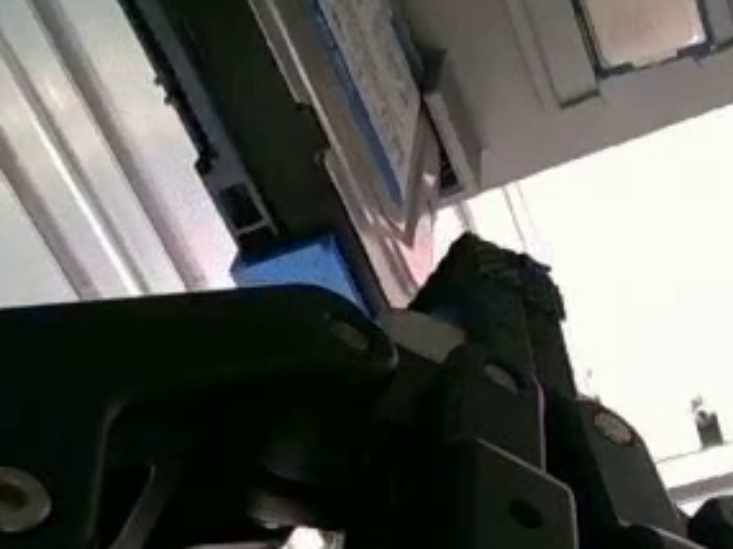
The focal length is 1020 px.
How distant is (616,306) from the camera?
0.361 meters

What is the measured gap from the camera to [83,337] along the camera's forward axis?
0.096 meters

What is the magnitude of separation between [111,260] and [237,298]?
27.1cm

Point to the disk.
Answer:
(252, 32)

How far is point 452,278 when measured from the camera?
0.160 m

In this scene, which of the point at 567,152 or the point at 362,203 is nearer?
the point at 362,203

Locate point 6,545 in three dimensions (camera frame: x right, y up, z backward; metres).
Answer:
(-0.025, -0.019, -0.071)

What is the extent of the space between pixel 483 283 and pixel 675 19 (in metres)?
0.175

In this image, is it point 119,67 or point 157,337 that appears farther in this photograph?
point 119,67

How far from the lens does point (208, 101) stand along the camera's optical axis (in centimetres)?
17.7

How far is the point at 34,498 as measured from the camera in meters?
0.076

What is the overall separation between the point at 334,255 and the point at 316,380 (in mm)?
75

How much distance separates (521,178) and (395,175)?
11.9 cm

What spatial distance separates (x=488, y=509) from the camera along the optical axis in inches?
3.58

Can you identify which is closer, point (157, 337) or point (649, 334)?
point (157, 337)

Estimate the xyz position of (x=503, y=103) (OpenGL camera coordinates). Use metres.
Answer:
(0.043, 0.053, -0.322)

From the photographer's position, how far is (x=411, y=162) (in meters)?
0.244

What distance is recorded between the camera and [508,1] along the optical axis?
30.0 centimetres
